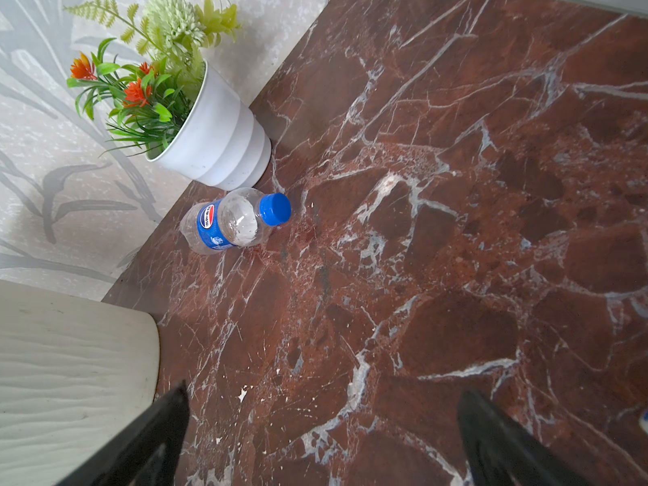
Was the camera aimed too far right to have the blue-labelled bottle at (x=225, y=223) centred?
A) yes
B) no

A

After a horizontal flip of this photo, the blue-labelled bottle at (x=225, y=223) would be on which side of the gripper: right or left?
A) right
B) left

A

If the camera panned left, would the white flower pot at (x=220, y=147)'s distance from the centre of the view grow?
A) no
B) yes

A

